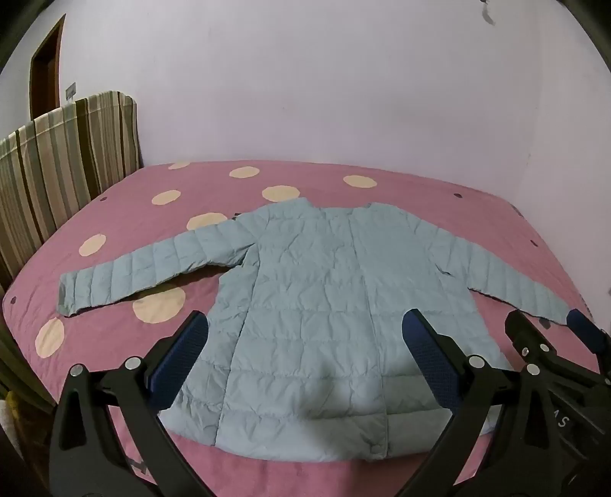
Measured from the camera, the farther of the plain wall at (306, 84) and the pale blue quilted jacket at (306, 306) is the plain wall.
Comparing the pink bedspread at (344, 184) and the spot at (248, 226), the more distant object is the pink bedspread at (344, 184).
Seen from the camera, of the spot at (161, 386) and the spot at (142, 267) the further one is the spot at (142, 267).
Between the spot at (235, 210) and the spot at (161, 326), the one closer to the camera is the spot at (161, 326).
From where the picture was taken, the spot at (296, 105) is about 0.74 m away.
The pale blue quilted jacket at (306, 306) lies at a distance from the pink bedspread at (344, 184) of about 0.49 m.
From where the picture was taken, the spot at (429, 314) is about 0.32 m away.
